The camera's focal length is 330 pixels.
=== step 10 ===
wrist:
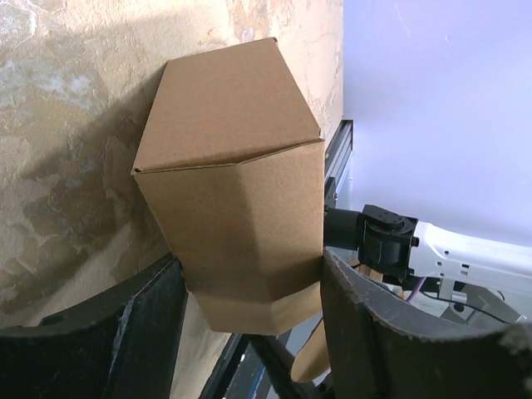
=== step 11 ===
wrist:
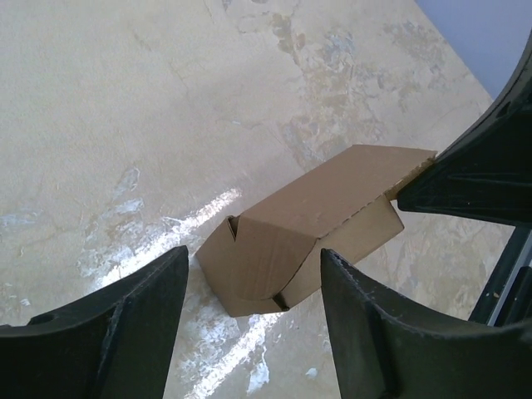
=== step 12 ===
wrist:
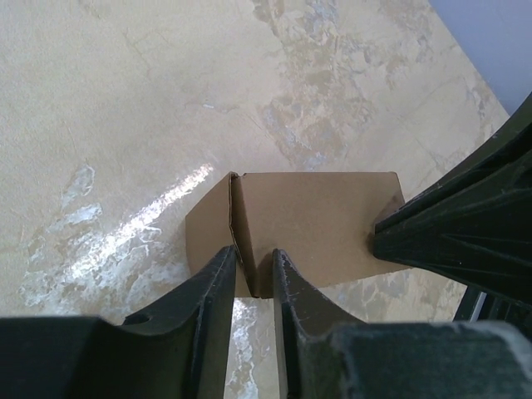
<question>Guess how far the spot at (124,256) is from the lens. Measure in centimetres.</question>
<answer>Approx. 21.7 cm.</answer>
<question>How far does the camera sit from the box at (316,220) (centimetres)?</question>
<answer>Approx. 16.8 cm.</answer>
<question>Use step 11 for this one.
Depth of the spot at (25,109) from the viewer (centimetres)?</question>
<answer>Approx. 24.8 cm.</answer>
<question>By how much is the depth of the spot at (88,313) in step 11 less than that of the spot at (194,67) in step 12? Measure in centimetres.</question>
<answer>19.9 cm.</answer>
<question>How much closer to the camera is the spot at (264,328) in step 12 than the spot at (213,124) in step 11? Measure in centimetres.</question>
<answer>6.1 cm.</answer>
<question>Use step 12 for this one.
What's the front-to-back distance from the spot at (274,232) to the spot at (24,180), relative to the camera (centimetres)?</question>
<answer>Approx. 4.6 cm.</answer>
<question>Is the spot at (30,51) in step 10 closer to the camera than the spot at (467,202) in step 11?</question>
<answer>Yep.</answer>
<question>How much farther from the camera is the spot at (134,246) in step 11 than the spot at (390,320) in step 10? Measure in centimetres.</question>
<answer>17.7 cm.</answer>
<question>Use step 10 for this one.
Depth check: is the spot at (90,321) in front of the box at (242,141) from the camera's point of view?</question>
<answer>Yep.</answer>
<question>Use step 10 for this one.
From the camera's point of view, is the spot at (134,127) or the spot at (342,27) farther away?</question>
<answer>The spot at (342,27).</answer>
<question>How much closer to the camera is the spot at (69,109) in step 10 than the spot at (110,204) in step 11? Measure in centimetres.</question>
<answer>12.0 cm.</answer>
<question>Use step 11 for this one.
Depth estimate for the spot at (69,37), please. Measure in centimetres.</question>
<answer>Approx. 28.0 cm.</answer>
